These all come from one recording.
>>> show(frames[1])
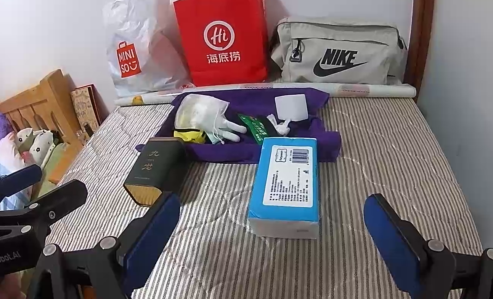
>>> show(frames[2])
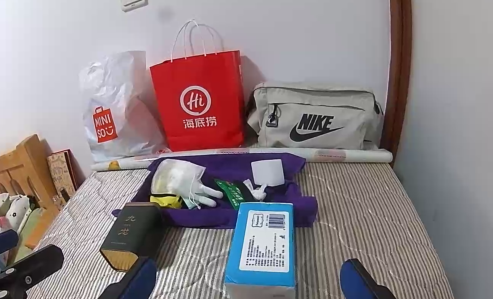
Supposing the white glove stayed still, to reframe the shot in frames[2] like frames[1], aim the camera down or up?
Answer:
down
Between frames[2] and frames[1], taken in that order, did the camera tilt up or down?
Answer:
down
